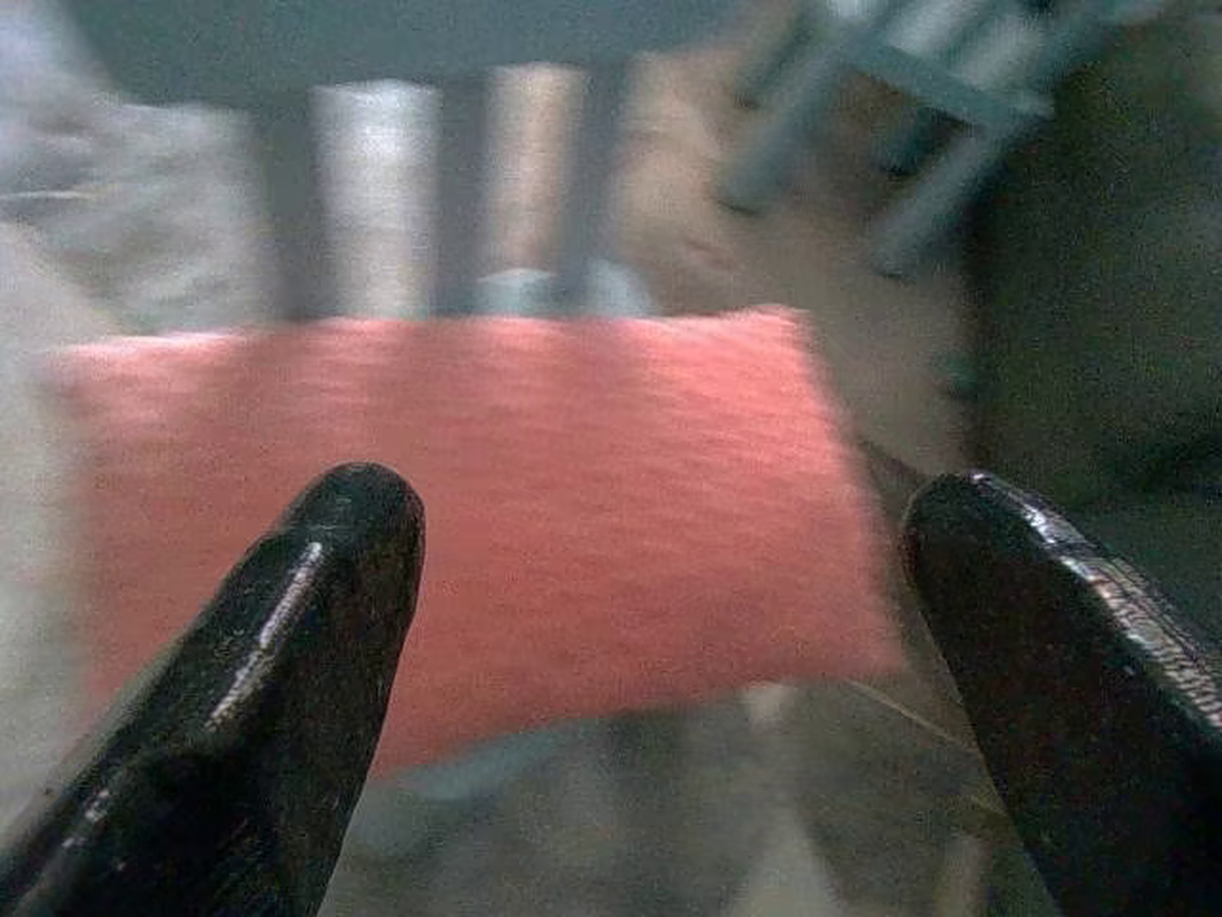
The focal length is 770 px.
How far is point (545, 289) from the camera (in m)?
0.540
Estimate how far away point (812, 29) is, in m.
1.090
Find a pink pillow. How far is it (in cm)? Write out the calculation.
Location: (652, 507)
Edge pixels: (460, 320), (496, 733)
Size in pixels = √((496 - 460)² + (733 - 320)²) = 415 px
Real size ≈ 21.1 cm
Depth = focal length · real size / size in pixels = 770 · 21.1 / 415 = 39.1 cm
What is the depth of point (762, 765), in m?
0.776
